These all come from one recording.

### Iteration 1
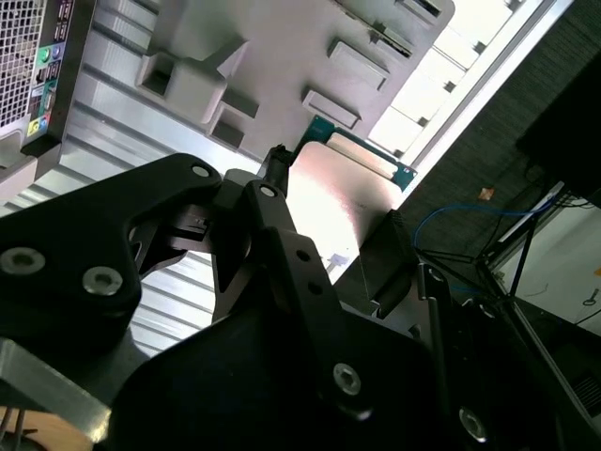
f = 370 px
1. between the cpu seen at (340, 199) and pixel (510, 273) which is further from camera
The farther one is pixel (510, 273).
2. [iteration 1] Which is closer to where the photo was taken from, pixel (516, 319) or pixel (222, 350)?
Should be pixel (222, 350).
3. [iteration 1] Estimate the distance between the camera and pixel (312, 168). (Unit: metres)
0.149 m.

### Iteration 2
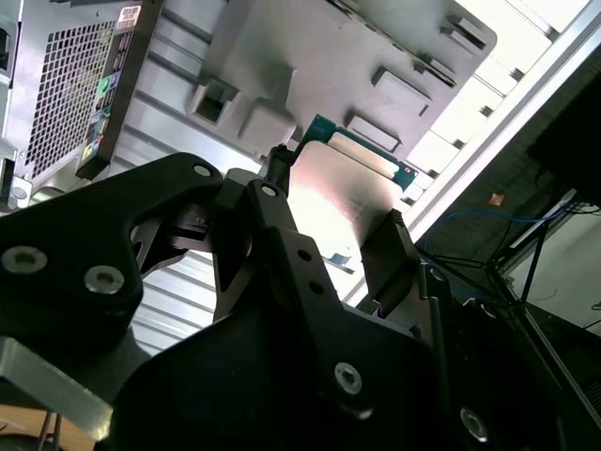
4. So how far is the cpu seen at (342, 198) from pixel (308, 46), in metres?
I get 0.224 m.
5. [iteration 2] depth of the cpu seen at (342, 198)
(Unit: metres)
I'd say 0.154 m.

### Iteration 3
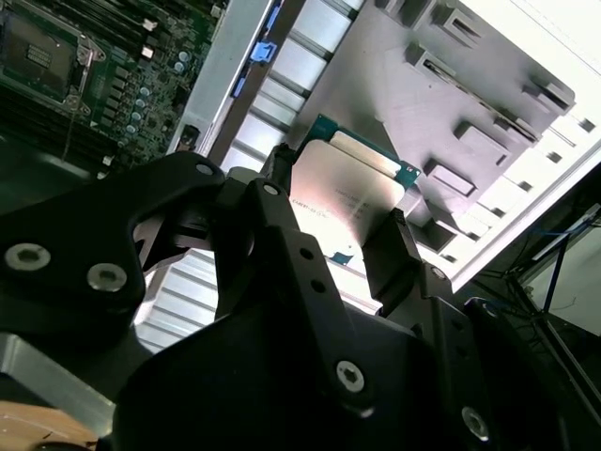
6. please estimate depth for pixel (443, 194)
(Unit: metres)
It's 0.404 m away.
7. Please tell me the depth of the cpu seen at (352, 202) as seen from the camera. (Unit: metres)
I'd say 0.154 m.
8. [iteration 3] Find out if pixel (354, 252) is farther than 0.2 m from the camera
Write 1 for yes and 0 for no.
0
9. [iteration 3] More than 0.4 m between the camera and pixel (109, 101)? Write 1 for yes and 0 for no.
0
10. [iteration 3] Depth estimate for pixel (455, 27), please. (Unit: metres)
Somewhere near 0.299 m.
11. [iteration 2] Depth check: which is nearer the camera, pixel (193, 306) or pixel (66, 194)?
Pretty sure it's pixel (66, 194).
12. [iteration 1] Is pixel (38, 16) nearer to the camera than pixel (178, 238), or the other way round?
Pixel (178, 238) is in front.
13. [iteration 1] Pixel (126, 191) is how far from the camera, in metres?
It's 0.088 m away.
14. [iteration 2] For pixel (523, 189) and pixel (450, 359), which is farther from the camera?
Farther: pixel (523, 189)
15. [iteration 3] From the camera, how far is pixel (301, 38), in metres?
The depth is 0.320 m.
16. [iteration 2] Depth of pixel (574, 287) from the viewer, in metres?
Somewhere near 1.401 m.
